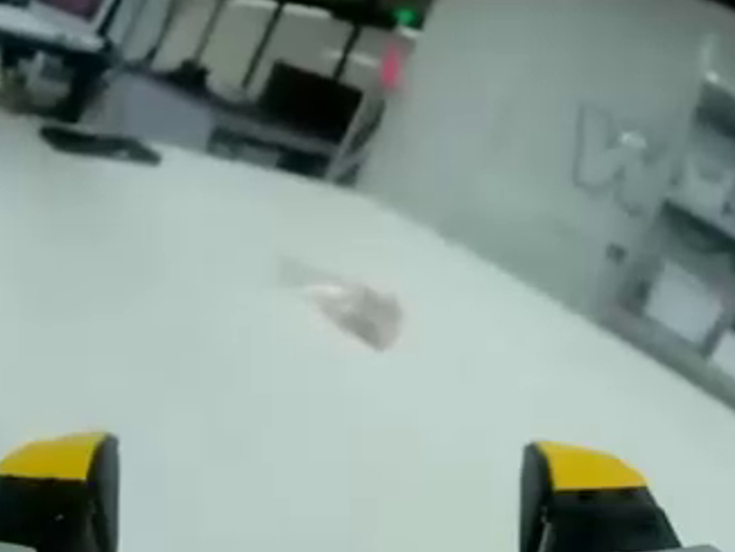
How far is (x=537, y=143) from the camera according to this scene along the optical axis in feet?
9.714

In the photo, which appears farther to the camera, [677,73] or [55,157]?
[677,73]

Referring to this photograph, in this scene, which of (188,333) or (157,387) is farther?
(188,333)

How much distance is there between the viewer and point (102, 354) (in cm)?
21.5

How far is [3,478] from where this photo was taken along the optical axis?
0.073 meters

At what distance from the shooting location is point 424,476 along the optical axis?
25.3cm

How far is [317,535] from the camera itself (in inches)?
7.12

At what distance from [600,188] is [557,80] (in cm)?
78.6

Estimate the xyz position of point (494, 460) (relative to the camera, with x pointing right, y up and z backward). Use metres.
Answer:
(0.088, -0.125, -0.300)

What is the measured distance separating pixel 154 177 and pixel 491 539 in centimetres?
53.0

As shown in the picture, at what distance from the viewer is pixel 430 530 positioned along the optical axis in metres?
0.212

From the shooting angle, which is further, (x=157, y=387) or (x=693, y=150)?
(x=693, y=150)

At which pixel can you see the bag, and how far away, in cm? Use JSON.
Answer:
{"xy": [349, 311], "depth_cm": 40.8}

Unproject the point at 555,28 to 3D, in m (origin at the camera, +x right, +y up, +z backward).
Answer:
(1.382, 1.678, -2.850)

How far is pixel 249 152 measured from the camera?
2.475 meters

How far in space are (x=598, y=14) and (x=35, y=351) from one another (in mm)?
3605

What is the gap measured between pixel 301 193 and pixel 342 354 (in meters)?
0.559

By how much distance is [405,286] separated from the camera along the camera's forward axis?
0.597 m
